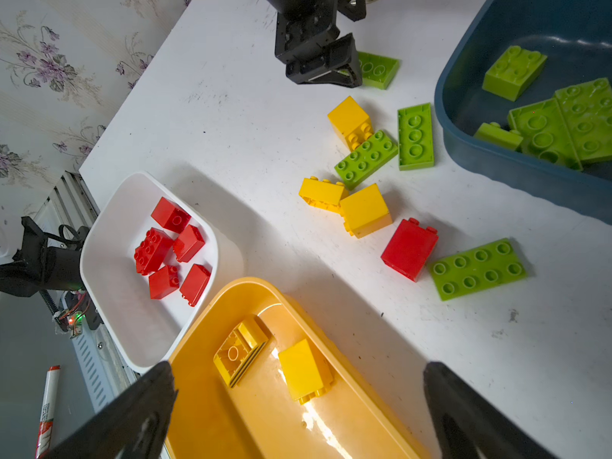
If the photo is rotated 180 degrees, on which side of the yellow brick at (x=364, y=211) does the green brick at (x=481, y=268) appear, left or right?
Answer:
left
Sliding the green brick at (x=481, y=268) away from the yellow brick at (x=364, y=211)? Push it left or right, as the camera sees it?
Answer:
right
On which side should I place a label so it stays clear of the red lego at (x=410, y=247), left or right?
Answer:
left
